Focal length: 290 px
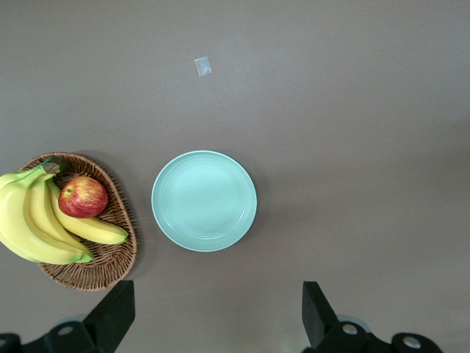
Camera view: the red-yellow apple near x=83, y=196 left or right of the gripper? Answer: Left
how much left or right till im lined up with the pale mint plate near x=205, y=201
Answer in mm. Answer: Left: 53 mm
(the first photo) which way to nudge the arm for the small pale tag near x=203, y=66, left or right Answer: Left
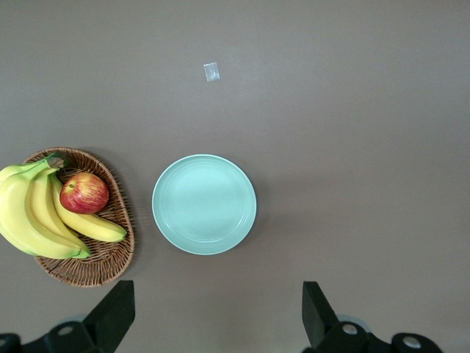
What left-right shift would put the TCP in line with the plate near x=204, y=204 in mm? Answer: Left: 55 mm
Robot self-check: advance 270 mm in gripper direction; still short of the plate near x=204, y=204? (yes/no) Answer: Yes
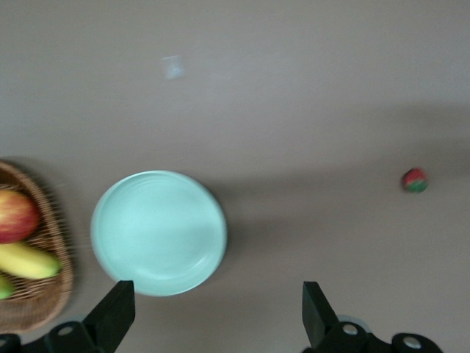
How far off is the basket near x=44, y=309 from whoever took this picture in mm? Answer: 449 mm
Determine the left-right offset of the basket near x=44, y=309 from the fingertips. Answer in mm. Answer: Left: 297 mm
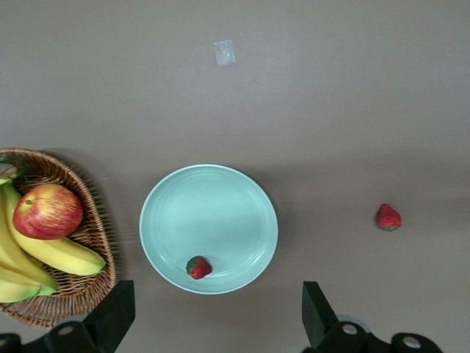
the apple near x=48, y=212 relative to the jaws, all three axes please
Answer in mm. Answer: Left: 225 mm, then up: 5 mm, then forward: 188 mm
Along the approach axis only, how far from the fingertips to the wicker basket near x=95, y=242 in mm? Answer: 256 mm
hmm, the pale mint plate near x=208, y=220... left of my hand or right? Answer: Left
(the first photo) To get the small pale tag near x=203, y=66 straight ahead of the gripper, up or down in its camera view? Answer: Up
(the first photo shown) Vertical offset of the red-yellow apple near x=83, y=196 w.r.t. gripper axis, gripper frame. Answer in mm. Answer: Up: 6 mm
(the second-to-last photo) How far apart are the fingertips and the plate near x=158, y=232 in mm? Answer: 306 mm
